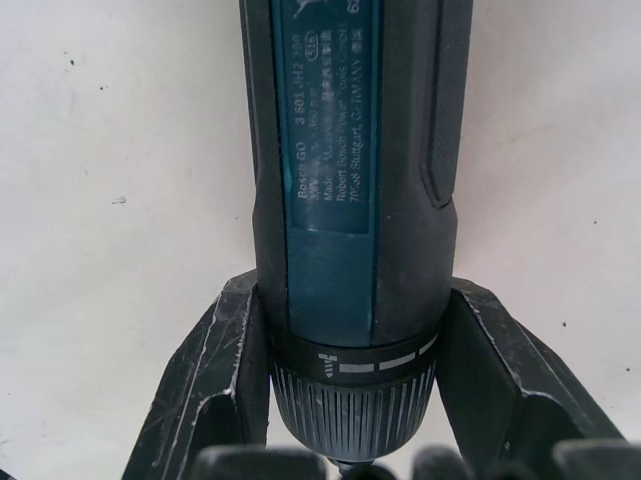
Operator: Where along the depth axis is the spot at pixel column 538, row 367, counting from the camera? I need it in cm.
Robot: 6.3
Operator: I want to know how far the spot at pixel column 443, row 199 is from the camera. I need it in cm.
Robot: 6.8
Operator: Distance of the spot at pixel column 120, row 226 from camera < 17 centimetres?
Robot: yes
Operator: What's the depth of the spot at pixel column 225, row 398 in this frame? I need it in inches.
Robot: 2.3
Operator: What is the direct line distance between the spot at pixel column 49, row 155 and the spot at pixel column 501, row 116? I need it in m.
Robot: 0.110
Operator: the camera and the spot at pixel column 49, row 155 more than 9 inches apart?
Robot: no
